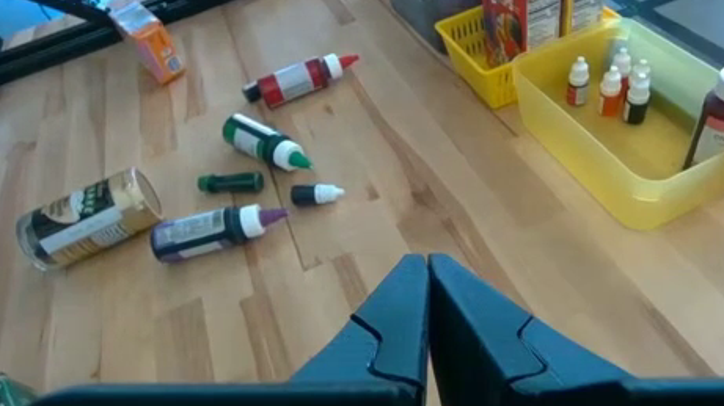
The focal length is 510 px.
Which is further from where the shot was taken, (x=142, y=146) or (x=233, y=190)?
(x=142, y=146)

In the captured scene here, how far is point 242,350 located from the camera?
0.394 metres

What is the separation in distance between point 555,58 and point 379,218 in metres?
0.221

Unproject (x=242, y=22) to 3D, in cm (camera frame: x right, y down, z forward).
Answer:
(-17.6, -26.8, 75.8)

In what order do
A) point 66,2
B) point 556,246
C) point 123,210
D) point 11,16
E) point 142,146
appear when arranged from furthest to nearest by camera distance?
point 11,16
point 66,2
point 142,146
point 123,210
point 556,246

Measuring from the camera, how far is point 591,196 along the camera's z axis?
412 mm

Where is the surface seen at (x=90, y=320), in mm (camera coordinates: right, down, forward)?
(-232, 101, 446)

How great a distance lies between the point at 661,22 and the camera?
1.910 m

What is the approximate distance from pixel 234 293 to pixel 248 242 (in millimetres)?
53

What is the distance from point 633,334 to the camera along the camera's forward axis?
0.332 m

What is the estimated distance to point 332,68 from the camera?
1.904ft

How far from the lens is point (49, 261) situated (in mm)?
467

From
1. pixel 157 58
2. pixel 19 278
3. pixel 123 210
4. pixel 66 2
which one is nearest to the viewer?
pixel 123 210

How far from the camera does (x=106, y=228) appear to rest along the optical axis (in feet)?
1.535

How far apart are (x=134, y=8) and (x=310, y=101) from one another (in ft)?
0.997

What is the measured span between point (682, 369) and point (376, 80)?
16.26 inches

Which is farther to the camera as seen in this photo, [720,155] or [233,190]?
[233,190]

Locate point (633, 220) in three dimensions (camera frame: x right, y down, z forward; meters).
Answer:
(0.205, 0.013, 0.374)

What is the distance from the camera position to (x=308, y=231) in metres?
0.458

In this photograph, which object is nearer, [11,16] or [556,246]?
[556,246]

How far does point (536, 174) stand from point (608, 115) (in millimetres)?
99

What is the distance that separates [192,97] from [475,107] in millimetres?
356

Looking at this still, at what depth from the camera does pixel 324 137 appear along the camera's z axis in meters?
0.539
